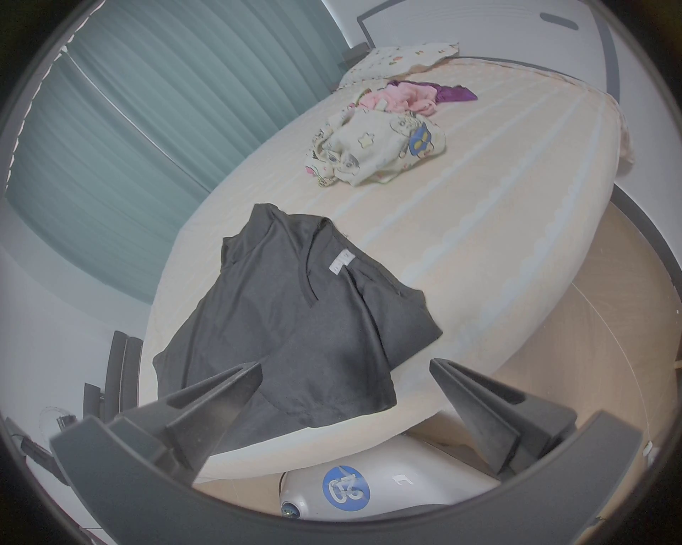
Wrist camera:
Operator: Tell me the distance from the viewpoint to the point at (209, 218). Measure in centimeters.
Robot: 68.0cm
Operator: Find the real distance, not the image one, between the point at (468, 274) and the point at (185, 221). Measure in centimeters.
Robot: 201.0cm
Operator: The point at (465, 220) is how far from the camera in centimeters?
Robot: 17.3cm
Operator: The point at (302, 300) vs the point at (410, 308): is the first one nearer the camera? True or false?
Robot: false
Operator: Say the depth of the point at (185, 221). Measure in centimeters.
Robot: 134.9cm
